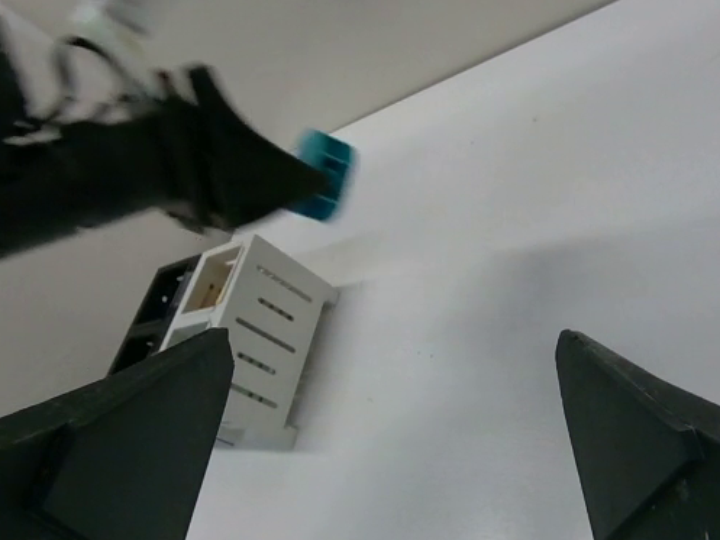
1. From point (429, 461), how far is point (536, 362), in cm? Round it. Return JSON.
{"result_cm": 12}
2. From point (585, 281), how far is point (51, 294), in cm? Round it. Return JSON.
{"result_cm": 73}
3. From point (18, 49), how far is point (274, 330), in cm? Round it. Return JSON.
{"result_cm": 63}
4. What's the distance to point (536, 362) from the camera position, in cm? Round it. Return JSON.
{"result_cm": 44}
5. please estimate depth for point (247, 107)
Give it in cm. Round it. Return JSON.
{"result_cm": 94}
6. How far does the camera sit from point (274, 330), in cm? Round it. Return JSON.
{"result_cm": 61}
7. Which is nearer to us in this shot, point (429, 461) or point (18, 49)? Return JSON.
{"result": "point (429, 461)"}
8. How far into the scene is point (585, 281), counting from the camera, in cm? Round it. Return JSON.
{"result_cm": 45}
